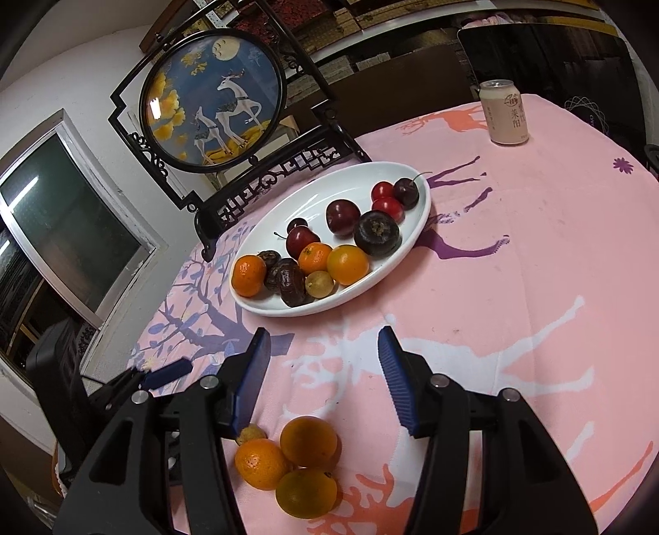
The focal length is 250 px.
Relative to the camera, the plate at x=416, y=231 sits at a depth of 8 in.
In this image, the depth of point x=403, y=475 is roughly 4 in.
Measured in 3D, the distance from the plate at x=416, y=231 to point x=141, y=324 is 53 in.
